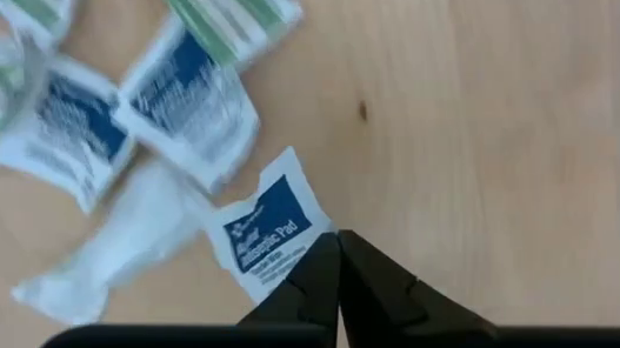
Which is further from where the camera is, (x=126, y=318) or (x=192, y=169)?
(x=126, y=318)

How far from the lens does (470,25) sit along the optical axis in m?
0.125

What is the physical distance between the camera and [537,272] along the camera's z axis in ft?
0.485

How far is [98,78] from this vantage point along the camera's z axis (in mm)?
133

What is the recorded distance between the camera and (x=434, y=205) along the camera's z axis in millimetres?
142

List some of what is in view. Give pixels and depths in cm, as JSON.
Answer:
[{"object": "pale wooden counter", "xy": [485, 108], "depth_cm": 13.2}, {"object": "blue label", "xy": [264, 234], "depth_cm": 14.7}]

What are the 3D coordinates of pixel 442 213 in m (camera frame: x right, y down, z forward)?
(0.049, 0.015, 0.143)

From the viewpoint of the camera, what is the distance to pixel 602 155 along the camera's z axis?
0.134 m

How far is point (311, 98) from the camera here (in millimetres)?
134

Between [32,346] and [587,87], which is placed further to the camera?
[32,346]

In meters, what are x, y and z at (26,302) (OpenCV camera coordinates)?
(-0.126, 0.057, 0.165)

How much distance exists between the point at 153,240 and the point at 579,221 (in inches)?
6.32

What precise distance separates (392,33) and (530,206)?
8.0 cm

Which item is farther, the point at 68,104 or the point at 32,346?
the point at 32,346

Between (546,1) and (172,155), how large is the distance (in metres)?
0.134

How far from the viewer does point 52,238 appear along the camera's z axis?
0.506 ft

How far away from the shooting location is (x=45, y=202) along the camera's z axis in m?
0.150
